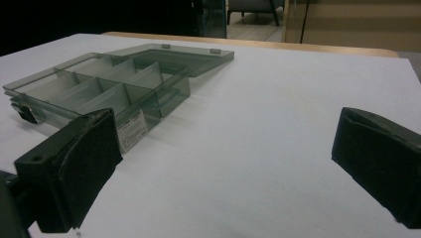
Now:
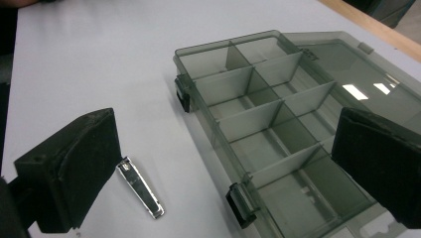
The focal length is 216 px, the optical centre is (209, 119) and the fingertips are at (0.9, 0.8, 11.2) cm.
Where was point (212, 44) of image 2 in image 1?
[38, 74]
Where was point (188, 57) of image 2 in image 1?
[22, 88]
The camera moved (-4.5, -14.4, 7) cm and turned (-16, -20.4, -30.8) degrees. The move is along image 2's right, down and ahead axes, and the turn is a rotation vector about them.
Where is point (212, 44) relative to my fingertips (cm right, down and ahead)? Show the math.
In image 1: (38, 74)
Lens distortion: small
With the camera's turn undone = (38, 74) rotated by (16, 20.4, 30.8) degrees = (179, -41)
Shift in y = -41 - 44 = -85 px
Pixels from centre = -41 - 119 = -160 px
Depth = (focal length * move down - pixels from centre * move ahead) / shift = (216 * (-14.4) - (-160) * 7) / (-85) = (-3110.4 - (-1120)) / (-85) = -1990.4 / (-85) = 23.4 cm
Right of the camera = (x - centre x) * depth / focal length = (212 - 209) * 23.4 / 216 = 0.3 cm
Down from the camera = (y - centre y) * depth / focal length = (44 - 119) * 23.4 / 216 = -8.1 cm
From the fingertips = (right, down, depth) - fingertips = (0.3, -8.1, 23.4) - (0.9, 0.8, 11.2) = (-0.6, -8.9, 12.2) cm
Between the fingers? no
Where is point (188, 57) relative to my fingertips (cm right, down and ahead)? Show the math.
In image 1: (22, 88)
Lens distortion: small
With the camera's turn undone = (22, 88) rotated by (16, 20.4, 30.8) degrees = (163, -33)
Shift in y = -33 - 57 = -90 px
Pixels from centre = -33 - 119 = -152 px
Depth = (focal length * move down - pixels from centre * move ahead) / shift = (216 * (-14.4) - (-152) * 7) / (-90) = (-3110.4 - (-1064)) / (-90) = -2046.4 / (-90) = 22.7 cm
Right of the camera = (x - centre x) * depth / focal length = (188 - 209) * 22.7 / 216 = -2.2 cm
Down from the camera = (y - centre y) * depth / focal length = (57 - 119) * 22.7 / 216 = -6.5 cm
From the fingertips = (right, down, depth) - fingertips = (-2.2, -6.5, 22.7) - (0.9, 0.8, 11.2) = (-3.1, -7.3, 11.5) cm
Between the fingers? no
